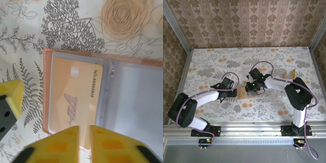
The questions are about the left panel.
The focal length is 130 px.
Along the gripper's forward direction, how far do the fingertips have left to the card holder at x=46, y=84?
[A] 1.5 in
[B] 2.8 in
Answer: B
Where do I need to move, side to side and up and down, to be pointing at the card holder at x=46, y=84?
[A] 1.7 in to the right and 0.1 in up
[B] 1.7 in to the left and 0.1 in up
Answer: B
